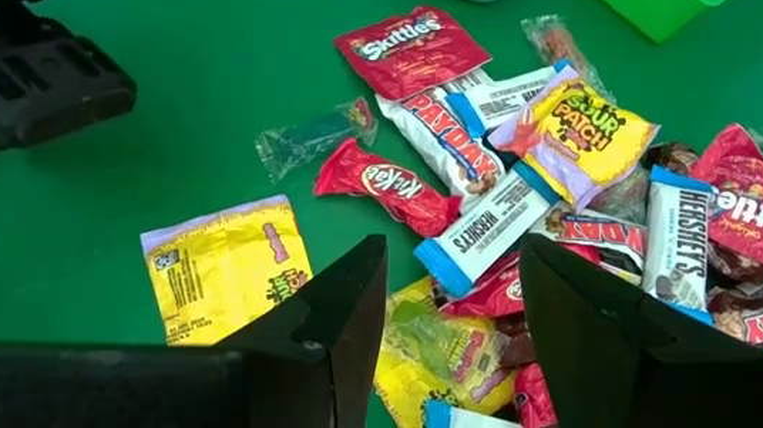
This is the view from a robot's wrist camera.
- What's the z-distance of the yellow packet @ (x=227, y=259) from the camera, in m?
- 0.243 m
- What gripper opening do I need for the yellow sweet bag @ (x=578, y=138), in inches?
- 2.8 in
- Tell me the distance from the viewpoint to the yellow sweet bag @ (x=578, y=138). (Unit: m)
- 0.270 m
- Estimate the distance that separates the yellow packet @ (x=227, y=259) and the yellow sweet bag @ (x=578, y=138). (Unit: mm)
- 209 mm
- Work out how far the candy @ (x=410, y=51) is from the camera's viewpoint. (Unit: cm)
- 30.6 cm
